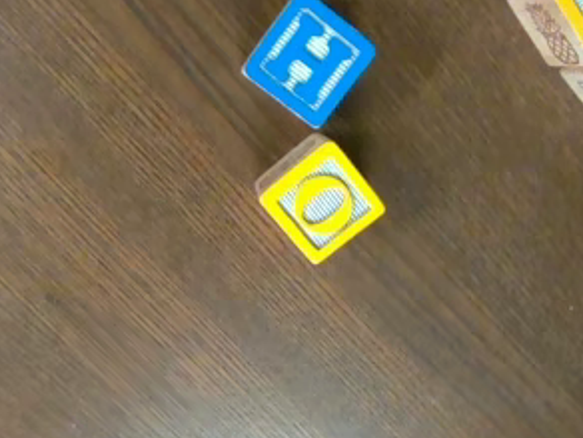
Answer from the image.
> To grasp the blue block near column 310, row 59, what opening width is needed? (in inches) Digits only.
1.2
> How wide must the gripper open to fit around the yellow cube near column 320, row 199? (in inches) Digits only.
1.2
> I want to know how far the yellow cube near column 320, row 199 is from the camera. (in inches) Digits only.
8.3
